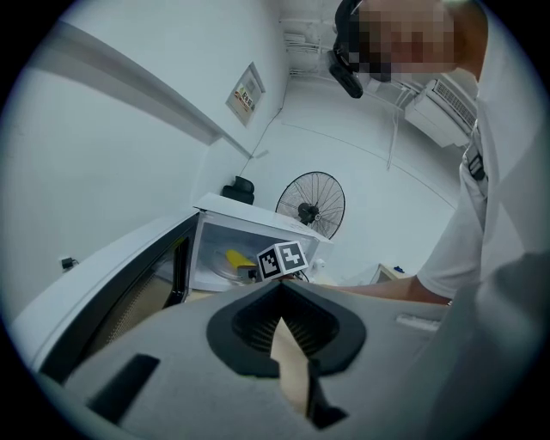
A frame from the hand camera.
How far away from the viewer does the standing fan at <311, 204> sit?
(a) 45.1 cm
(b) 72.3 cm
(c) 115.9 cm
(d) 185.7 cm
(c) 115.9 cm
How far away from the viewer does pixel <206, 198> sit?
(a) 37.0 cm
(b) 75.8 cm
(a) 37.0 cm
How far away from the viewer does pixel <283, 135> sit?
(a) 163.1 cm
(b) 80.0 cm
(a) 163.1 cm
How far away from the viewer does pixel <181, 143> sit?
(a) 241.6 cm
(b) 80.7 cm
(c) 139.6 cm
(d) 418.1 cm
(b) 80.7 cm
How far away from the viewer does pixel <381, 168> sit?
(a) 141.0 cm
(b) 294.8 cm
(a) 141.0 cm
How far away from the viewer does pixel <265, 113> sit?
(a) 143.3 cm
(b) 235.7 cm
(a) 143.3 cm
